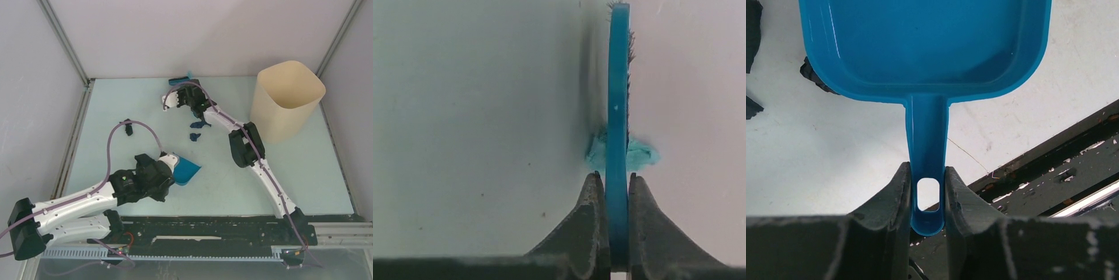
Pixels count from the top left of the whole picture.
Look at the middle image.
- Let me know the depth of the spot at pixel (715, 136). Give it in inches.
- 10.0 in.
- How far off is the spot at pixel (430, 105) from whoever took this picture, in inches?
- 5.5 in.
- How far from the camera would you say the spot at pixel (557, 95) is, in inches?
- 8.0 in.
